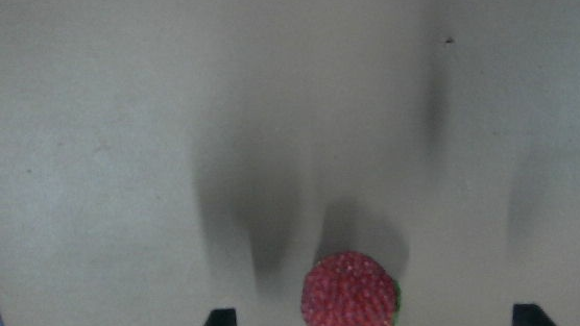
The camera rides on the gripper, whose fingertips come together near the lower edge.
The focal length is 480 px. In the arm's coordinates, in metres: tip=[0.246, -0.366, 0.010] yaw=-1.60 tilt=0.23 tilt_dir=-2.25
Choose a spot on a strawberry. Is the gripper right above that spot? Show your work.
Strawberry: at (351, 295)
Spot straight below the gripper: (372, 320)
Error right in the image ≈ -0.006 m
Error up in the image ≈ 0.010 m
Image right, in the arm's axes = (cos(yaw), sin(yaw)) = (cos(-1.60), sin(-1.60)) = (-0.029, -1.000)
Image up, in the arm's axes = (-sin(yaw), cos(yaw)) = (1.000, -0.029)
Move = error right × image right + error up × image up = -0.006 × (-0.029, -1.000) + 0.010 × (1.000, -0.029) = (0.010, 0.006) m
Target = tip + move = (0.246, -0.366) + (0.010, 0.006) = (0.256, -0.360) m
Distance to move = √(0.010² + 0.006²) = 0.012 m
Lined up (within 0.02 m)? 0.012 < 0.02, so yes
